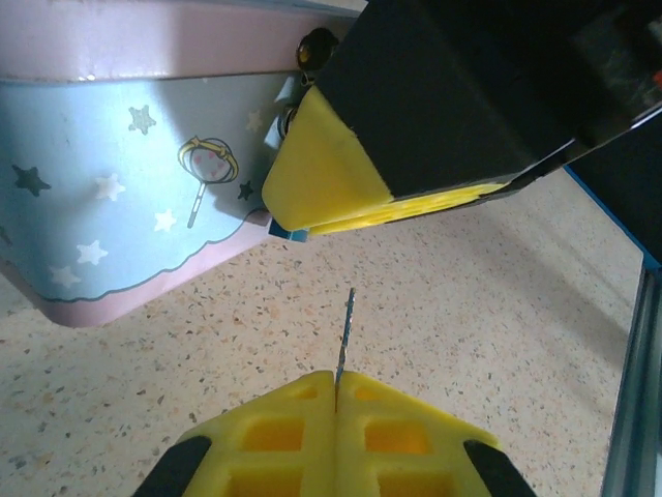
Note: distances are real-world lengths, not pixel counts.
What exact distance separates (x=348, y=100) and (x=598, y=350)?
377 mm

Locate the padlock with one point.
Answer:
(318, 48)

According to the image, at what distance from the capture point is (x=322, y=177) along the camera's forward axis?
10.9cm

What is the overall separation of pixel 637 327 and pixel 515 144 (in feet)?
1.545

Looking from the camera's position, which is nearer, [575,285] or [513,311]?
[513,311]

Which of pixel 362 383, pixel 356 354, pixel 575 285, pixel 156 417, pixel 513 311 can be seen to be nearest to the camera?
pixel 362 383

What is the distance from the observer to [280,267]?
226 millimetres

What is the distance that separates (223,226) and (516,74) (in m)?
0.086

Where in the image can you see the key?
(347, 331)

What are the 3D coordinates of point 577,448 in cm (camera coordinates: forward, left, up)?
(27.0, -16.8, -13.5)

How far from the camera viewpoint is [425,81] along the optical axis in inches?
3.66

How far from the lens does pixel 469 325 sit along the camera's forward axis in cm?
28.5

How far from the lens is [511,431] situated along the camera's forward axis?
24.7 cm

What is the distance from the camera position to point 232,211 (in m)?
0.121

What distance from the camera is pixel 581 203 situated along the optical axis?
0.585 m

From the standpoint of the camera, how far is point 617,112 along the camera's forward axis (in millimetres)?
90

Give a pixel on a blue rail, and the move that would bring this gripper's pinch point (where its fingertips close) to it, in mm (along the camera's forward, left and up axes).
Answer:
[634,393], offset (261, -268, -93)

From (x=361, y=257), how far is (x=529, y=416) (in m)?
0.151

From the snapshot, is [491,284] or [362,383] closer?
[362,383]

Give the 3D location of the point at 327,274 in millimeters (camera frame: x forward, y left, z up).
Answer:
(241, 0, -16)
